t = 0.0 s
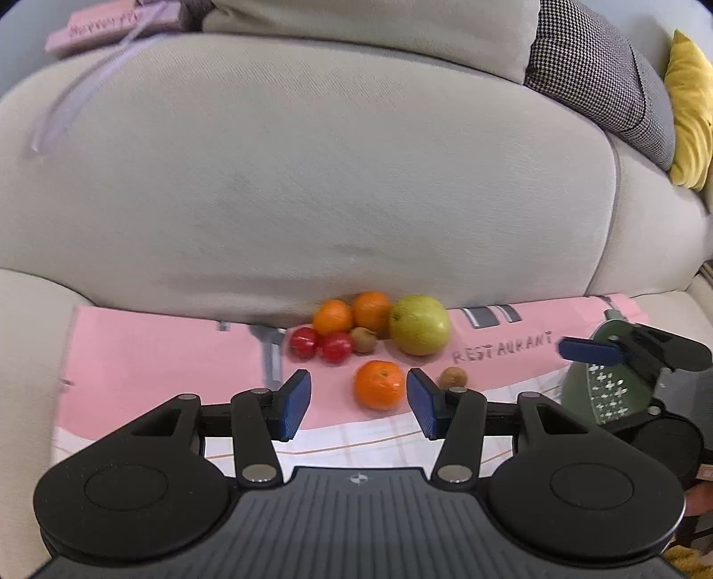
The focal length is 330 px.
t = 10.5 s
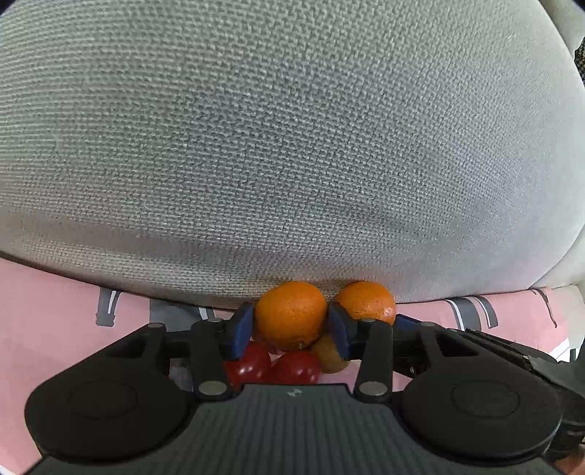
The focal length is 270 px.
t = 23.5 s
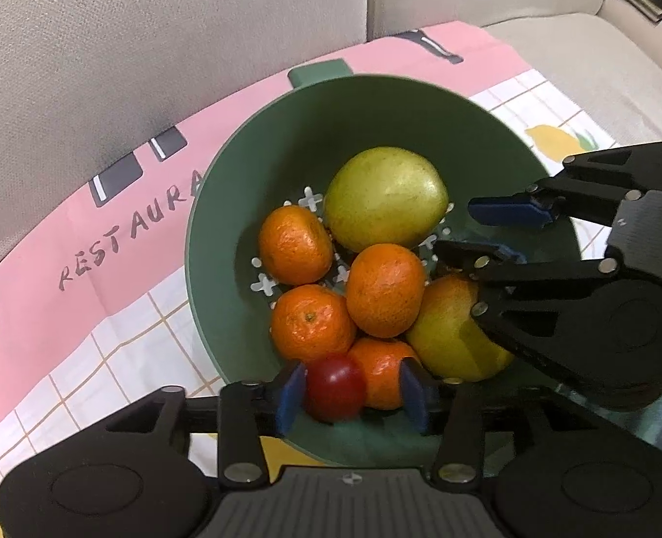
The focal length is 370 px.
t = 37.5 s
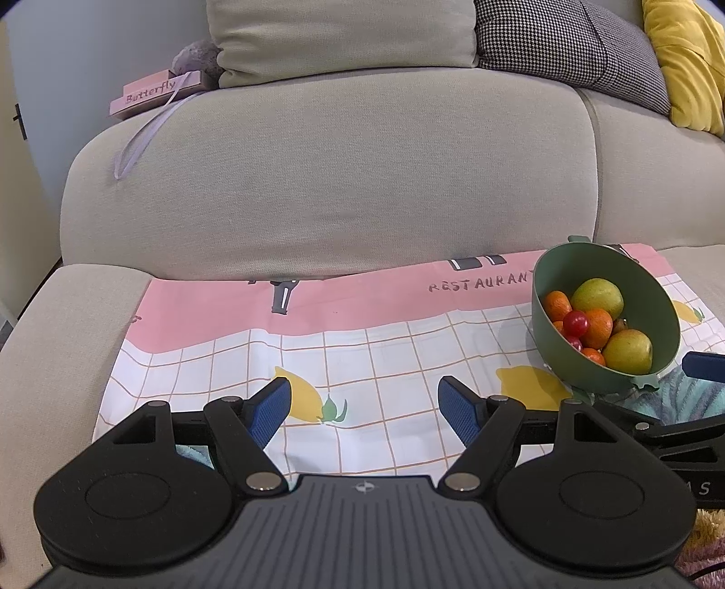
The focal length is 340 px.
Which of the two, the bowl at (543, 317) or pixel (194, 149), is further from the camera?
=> Pixel (194, 149).
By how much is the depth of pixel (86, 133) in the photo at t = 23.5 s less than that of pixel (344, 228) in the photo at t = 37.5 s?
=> 24.6 cm.
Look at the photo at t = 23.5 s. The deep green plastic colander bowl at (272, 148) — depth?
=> Approximately 18.5 cm.
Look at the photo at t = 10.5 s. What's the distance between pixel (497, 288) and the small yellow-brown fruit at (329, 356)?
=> Approximately 25.3 cm.
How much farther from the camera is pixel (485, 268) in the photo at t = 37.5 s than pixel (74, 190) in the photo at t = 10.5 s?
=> 37.9 cm.
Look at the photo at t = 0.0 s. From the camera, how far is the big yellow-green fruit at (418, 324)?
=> Approximately 31.4 cm.
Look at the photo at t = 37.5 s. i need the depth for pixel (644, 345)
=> Approximately 27.3 cm.
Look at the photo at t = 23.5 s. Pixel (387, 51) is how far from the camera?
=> Approximately 30.9 cm.
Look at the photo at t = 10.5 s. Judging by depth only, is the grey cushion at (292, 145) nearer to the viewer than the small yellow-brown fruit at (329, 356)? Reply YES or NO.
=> YES.
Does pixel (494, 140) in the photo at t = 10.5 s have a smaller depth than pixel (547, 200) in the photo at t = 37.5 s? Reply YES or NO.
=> YES.
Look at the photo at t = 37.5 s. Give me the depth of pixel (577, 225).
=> Approximately 49.8 cm.
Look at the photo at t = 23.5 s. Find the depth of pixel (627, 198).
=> Approximately 11.3 cm.
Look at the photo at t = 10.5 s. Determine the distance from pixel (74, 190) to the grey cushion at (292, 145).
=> Approximately 9.3 cm.
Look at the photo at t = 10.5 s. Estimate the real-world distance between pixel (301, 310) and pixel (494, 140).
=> Approximately 14.1 cm.
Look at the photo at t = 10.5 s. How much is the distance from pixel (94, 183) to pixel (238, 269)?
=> Approximately 8.2 cm.
